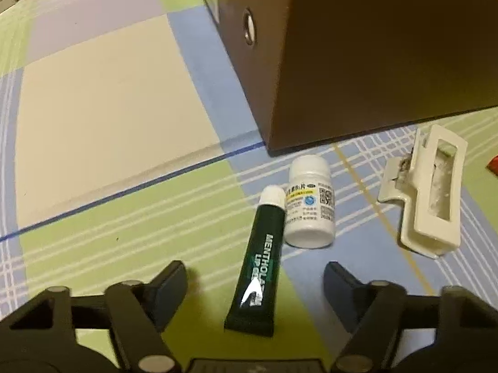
If you index the photo as a matrix with rows counted from the top, does the white pill bottle located at <309, 208> sit in a later row than the lip balm tube? Format: JSON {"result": "no"}
Would shoving the brown box located at <400, 47> rightward bring it closer to the middle of the picture? Format: JSON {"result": "no"}
